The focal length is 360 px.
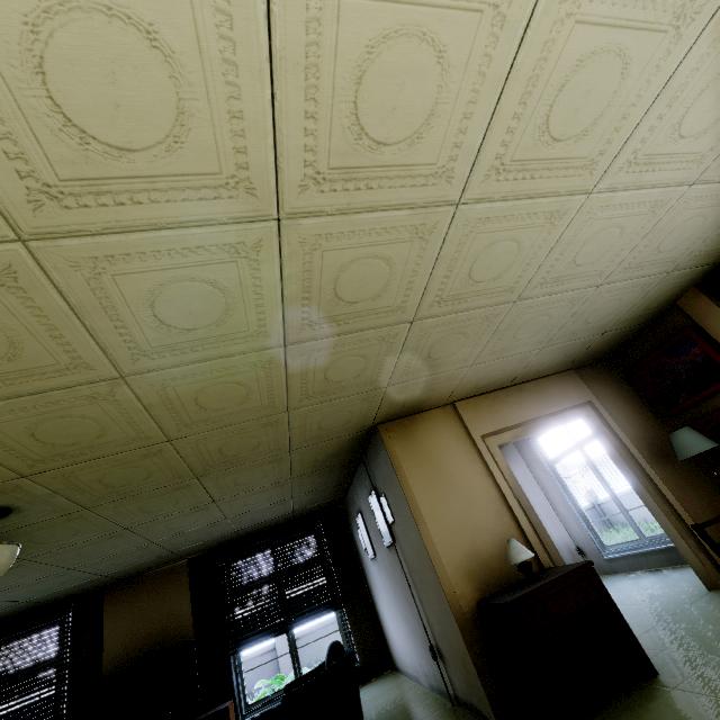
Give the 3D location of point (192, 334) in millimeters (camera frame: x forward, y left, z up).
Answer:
(2119, 983, 149)

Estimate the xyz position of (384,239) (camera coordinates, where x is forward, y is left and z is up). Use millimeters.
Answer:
(2029, -136, 682)

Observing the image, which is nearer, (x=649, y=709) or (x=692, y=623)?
(x=649, y=709)

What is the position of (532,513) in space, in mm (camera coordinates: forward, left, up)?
(3979, -1908, -1697)

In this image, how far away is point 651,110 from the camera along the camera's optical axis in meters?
1.95

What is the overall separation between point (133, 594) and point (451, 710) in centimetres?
545

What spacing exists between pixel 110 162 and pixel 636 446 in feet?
19.4

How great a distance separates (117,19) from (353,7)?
713 mm

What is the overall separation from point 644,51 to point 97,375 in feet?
10.7

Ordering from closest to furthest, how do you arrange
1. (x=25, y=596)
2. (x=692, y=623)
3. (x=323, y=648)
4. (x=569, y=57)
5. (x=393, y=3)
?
1. (x=393, y=3)
2. (x=569, y=57)
3. (x=692, y=623)
4. (x=25, y=596)
5. (x=323, y=648)

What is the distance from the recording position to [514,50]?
1.46 metres

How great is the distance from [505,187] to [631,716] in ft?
11.5

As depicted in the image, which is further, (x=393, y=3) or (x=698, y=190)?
(x=698, y=190)

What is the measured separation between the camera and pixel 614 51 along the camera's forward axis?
1.60 meters

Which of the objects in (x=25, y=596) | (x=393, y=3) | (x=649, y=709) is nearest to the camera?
(x=393, y=3)

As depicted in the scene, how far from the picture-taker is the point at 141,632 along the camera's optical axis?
19.3 ft

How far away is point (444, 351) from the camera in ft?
11.2

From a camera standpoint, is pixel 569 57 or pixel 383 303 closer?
pixel 569 57

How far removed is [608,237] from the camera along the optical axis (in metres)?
2.80

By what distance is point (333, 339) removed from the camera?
8.66 feet

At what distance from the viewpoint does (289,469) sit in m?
4.61

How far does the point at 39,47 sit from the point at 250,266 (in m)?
0.99

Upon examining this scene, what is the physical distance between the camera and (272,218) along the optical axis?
1.71 m
